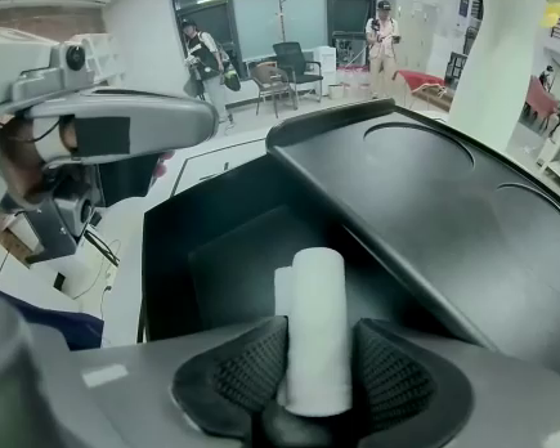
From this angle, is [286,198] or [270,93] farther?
[270,93]

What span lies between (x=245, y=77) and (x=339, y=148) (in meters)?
4.065

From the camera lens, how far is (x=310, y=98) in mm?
2965

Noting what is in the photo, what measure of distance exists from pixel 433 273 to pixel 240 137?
345 mm

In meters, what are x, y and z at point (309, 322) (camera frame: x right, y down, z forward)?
(0.013, 0.047, 0.086)

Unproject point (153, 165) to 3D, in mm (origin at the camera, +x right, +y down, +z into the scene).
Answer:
(-92, -41, 131)

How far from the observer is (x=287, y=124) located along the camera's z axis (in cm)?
13.0

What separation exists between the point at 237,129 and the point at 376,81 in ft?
7.794

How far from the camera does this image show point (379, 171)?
0.099 m

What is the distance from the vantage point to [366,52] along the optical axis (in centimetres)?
271.8

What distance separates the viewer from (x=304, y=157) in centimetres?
12.1

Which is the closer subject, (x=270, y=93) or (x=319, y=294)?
(x=319, y=294)

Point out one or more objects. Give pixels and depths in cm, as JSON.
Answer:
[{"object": "white roll", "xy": [317, 330], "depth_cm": 8.4}]

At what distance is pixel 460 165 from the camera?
0.293ft

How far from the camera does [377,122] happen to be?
0.137 metres

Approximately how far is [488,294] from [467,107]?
0.236 metres

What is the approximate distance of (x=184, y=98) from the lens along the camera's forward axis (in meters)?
0.101
